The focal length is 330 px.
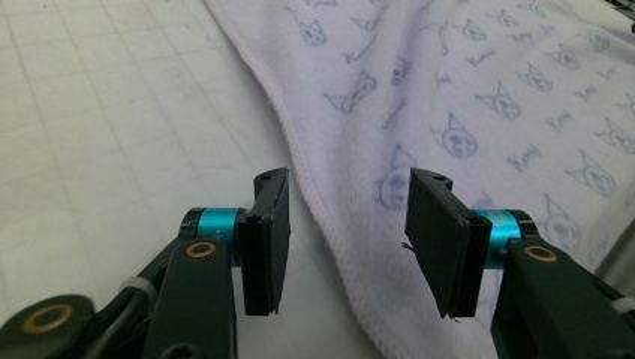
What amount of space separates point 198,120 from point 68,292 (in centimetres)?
7.6

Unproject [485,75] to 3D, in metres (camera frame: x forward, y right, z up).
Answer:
(0.209, 0.109, 0.067)

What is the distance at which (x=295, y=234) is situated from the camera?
0.11m

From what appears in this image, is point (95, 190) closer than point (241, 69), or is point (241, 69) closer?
point (95, 190)

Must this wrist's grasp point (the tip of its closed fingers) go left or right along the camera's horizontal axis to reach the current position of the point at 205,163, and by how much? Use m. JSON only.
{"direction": "left", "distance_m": 0.053}

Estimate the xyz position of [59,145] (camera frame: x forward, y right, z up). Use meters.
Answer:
(0.115, -0.092, 0.012)

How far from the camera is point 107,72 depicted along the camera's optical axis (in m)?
0.14

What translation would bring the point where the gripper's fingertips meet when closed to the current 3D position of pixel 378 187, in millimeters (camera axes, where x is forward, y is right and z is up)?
(5, 12, 4)

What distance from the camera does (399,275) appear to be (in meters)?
0.10

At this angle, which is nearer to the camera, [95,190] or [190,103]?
[95,190]

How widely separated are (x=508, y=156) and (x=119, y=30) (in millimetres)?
206

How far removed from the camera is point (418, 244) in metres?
0.09

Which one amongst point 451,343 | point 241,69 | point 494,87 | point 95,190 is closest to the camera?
point 451,343

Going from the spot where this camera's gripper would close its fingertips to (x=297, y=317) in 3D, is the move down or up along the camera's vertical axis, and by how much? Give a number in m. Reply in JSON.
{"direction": "down", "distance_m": 0.035}

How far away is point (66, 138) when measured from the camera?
0.12m

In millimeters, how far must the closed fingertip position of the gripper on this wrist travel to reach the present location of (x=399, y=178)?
27

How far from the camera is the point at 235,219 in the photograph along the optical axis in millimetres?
77

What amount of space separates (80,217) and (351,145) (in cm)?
9.6

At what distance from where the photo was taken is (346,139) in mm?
133

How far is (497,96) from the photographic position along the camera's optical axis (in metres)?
0.20

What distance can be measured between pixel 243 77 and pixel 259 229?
11.0cm

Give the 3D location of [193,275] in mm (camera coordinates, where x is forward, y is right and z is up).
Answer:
(60, -23, -18)

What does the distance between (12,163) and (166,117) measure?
51 millimetres

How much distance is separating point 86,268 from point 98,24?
12.5 cm

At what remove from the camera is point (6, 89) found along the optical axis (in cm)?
12.4

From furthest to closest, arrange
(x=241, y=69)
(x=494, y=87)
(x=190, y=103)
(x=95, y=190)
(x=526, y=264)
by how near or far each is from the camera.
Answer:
(x=494, y=87) > (x=241, y=69) > (x=190, y=103) > (x=95, y=190) > (x=526, y=264)

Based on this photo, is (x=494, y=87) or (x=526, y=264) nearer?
(x=526, y=264)
